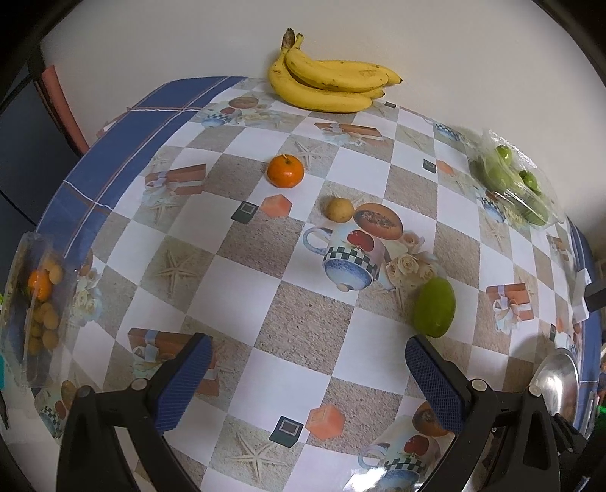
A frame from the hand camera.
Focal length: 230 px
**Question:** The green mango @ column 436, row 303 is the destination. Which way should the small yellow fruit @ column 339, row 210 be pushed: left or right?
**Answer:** right

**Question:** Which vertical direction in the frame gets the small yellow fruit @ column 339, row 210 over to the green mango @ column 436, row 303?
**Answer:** down

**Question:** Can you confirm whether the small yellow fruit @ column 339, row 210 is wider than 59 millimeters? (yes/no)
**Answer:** No

